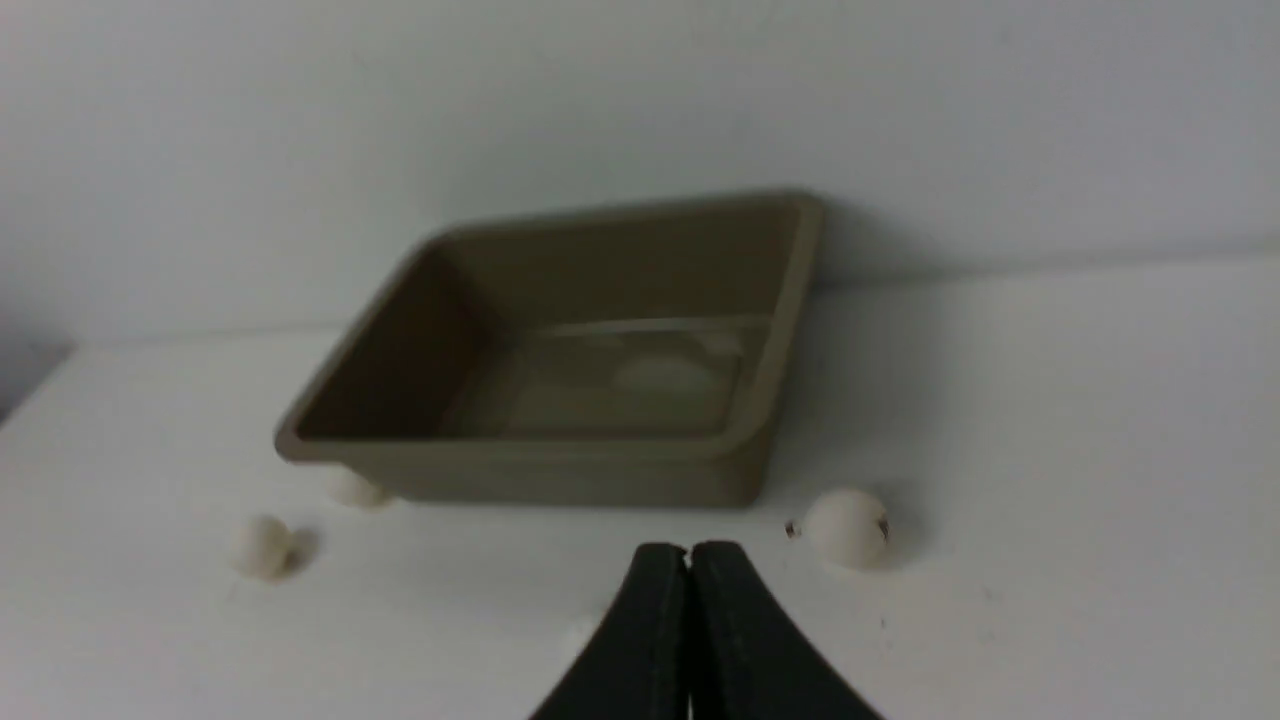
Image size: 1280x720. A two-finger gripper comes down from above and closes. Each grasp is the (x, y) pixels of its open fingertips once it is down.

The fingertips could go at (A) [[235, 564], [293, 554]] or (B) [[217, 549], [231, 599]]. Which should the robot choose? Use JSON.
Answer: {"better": "A", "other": "slips"}

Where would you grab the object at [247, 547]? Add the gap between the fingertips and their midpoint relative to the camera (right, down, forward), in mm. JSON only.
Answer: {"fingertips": [[242, 605], [283, 507]], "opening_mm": 78, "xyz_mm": [-254, 114, 587]}

